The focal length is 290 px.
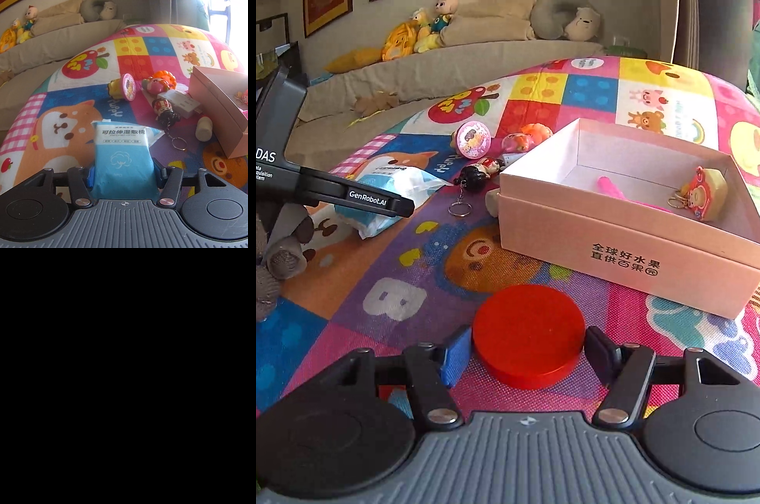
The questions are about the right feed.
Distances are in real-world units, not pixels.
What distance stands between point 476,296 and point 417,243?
91 mm

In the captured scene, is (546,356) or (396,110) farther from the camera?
(396,110)

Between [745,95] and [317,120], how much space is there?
2232 mm

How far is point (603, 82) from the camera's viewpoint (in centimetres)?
46.9

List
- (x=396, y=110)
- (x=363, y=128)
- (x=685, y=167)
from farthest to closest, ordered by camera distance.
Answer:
1. (x=396, y=110)
2. (x=363, y=128)
3. (x=685, y=167)

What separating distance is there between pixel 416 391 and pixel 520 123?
0.487 metres

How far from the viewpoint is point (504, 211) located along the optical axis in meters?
0.216

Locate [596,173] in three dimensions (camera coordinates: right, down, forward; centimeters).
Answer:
(11.1, -10.2, 34.8)

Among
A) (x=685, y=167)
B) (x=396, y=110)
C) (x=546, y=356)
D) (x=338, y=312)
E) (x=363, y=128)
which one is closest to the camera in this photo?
(x=546, y=356)

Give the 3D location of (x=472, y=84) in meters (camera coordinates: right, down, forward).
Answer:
(-0.177, -0.788, 1.187)

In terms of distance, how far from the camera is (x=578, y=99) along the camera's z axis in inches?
18.37

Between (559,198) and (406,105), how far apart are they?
4.567 feet

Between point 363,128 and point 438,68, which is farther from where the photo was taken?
point 438,68

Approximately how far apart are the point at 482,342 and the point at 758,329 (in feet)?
0.679

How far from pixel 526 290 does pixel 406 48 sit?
5.787ft

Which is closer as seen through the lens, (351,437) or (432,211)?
(351,437)

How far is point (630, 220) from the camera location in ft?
0.563

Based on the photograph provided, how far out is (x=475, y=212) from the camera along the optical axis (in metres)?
0.292

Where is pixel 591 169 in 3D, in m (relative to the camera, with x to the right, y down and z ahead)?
(0.106, -0.107, 0.353)

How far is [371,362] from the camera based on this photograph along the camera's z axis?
0.077m

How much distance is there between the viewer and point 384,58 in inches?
53.66

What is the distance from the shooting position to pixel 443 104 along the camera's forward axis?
529 millimetres

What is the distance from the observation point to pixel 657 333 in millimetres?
168
